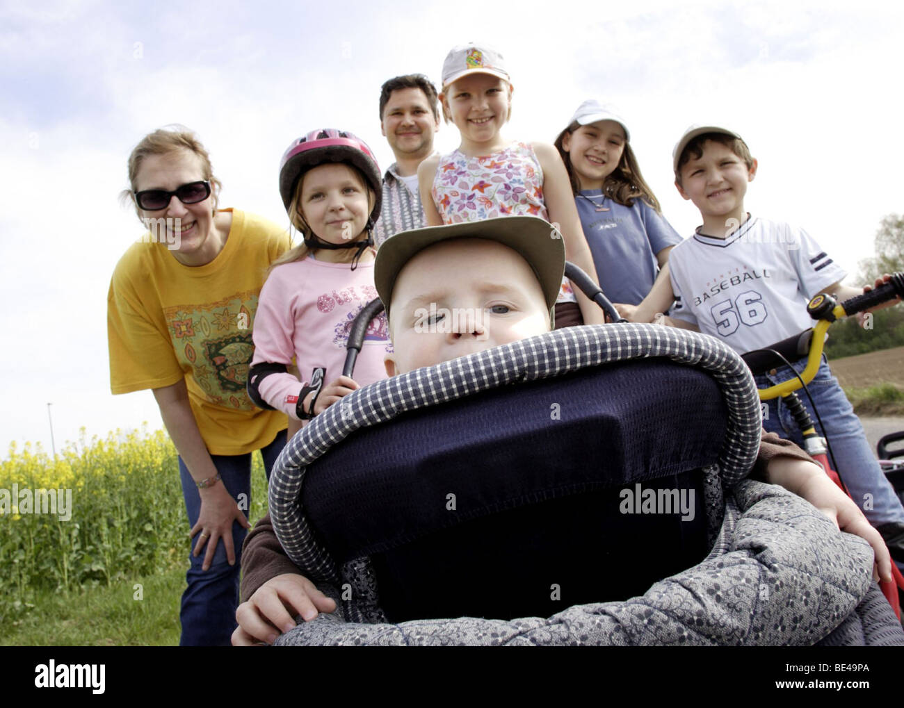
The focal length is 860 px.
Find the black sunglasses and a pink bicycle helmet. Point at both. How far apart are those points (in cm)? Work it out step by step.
Black sunglasses: at (165, 196), depth ≈ 178.2 cm
Pink bicycle helmet: at (328, 153), depth ≈ 178.6 cm
Offset across the image ≈ 34.7 cm
Depth offset = 178.6 - 178.2 = 0.4 cm
Distance = sqrt(offset across the image^2 + depth offset^2) = sqrt(34.7^2 + 0.4^2) = 34.7 cm
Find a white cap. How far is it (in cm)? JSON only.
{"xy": [473, 62], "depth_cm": 199.8}
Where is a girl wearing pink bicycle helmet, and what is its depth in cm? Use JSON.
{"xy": [321, 280], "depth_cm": 174.8}
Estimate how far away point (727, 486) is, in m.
1.074
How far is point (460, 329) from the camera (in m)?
1.114
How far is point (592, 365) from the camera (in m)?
0.953
